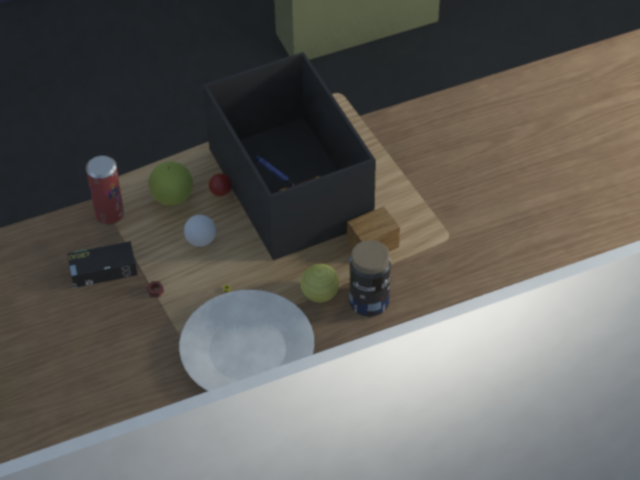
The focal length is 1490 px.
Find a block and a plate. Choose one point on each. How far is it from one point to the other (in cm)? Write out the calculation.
Block: pixel (374, 229), depth ≈ 262.2 cm
Plate: pixel (243, 337), depth ≈ 253.9 cm
Difference in the image plane ≈ 29.1 cm
Depth difference = 262.2 - 253.9 = 8.3 cm
Straight-line distance = sqrt(difference in the image plane^2 + depth difference^2) = sqrt(29.1^2 + 8.3^2) = 30.3 cm
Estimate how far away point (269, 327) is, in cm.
255.2
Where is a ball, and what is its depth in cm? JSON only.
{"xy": [220, 184], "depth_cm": 271.7}
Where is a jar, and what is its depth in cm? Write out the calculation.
Location: (369, 278)
Edge pixels: (349, 278), (389, 278)
Size in pixels = 389 - 349 = 40 px
Physical size ≈ 6.7 cm
Depth = focal length * physical size / size in pixels = 1490 * 6.7 / 40 = 249.6 cm
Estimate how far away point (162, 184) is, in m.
2.682
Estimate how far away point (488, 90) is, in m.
2.918
